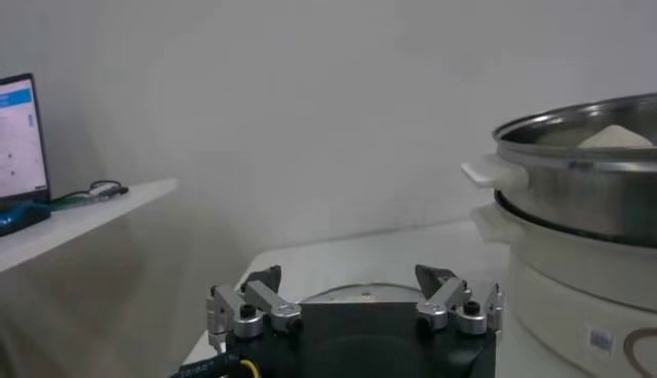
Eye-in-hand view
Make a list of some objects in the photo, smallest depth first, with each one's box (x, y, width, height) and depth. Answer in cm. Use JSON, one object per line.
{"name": "white electric cooker", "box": [462, 93, 195, 284], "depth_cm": 26.8}
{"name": "metal steamer pot", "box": [462, 93, 195, 155], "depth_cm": 28.9}
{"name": "blue computer mouse", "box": [0, 202, 50, 34], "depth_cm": 44.6}
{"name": "laptop", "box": [0, 73, 50, 139], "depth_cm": 66.5}

